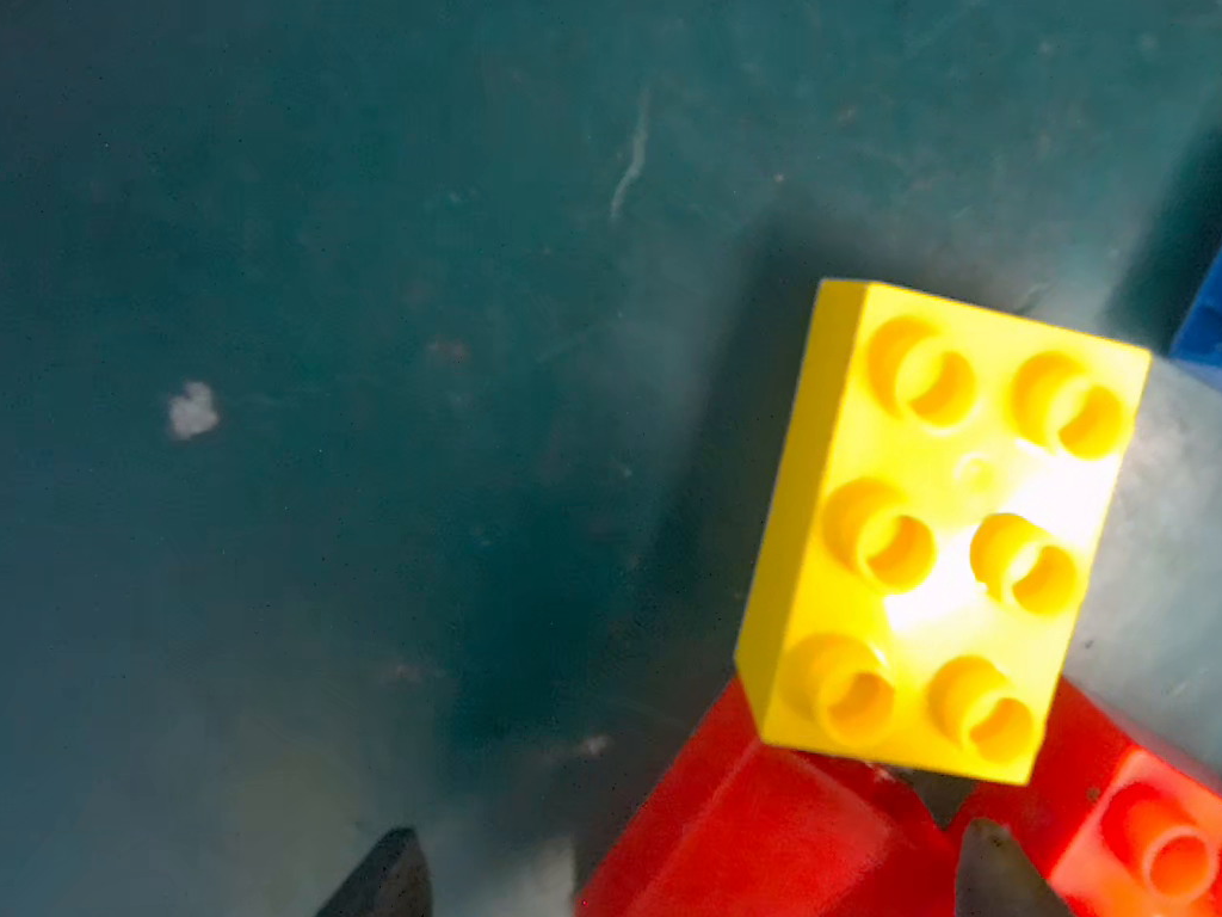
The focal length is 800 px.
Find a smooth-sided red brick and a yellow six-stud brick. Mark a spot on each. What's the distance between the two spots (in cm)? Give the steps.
Smooth-sided red brick: at (734, 886), depth ≈ 9.1 cm
Yellow six-stud brick: at (940, 530), depth ≈ 8.4 cm
Gap across the image ≈ 4.4 cm
Depth gap = 9.1 − 8.4 = 0.7 cm
Straight-line distance = √(gap across the image² + depth gap²) = √(4.4² + 0.7²) = 4.5 cm
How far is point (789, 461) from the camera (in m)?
0.093
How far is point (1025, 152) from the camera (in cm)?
10.0
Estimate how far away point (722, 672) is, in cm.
10.7
